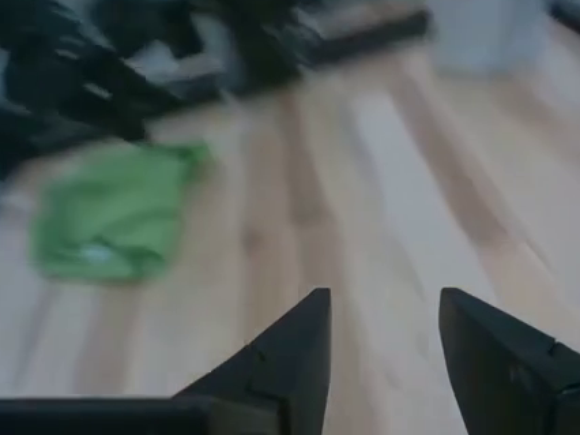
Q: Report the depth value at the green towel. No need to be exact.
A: Roughly 40 cm
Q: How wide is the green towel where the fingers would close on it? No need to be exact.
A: Roughly 12 cm
